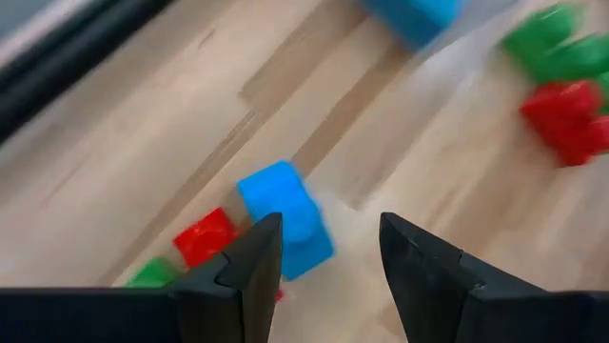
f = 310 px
Seen through the back of a slide of this image, which side holds the green block seen at (157, 274), right or left?
1: left
2: right
Answer: 2
After a horizontal flip of the picture, which one should I tell a viewer is the rightmost, the green block seen at (157, 274) or the blue block seen at (271, 190)?
1: the green block
2: the blue block
Answer: 1
